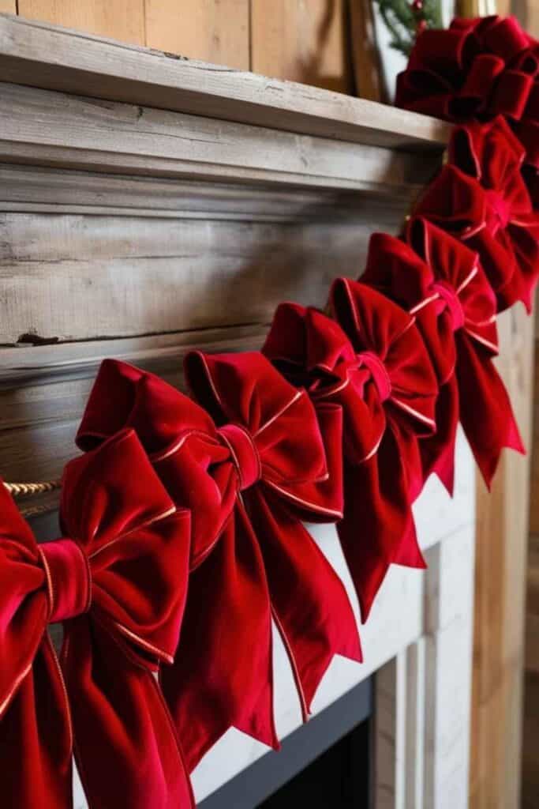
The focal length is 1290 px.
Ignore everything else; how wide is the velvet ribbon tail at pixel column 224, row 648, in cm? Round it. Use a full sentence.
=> Measured across, the velvet ribbon tail at pixel column 224, row 648 comes to 7 cm.
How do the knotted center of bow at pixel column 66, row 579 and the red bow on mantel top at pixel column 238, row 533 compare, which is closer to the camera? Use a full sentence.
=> When the knotted center of bow at pixel column 66, row 579 and the red bow on mantel top at pixel column 238, row 533 are compared by distance to the camera, the closer is the knotted center of bow.
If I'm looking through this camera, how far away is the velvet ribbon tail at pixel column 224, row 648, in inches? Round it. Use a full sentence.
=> Relative to the camera, the velvet ribbon tail at pixel column 224, row 648 sits at a depth of 41 in.
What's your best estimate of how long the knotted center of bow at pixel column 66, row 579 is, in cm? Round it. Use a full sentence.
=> The longest visible dimension of the knotted center of bow at pixel column 66, row 579 is 6 cm.
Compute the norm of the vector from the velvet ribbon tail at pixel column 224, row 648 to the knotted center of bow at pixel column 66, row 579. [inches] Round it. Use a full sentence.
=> The direct distance between the velvet ribbon tail at pixel column 224, row 648 and the knotted center of bow at pixel column 66, row 579 works out to 7 in.
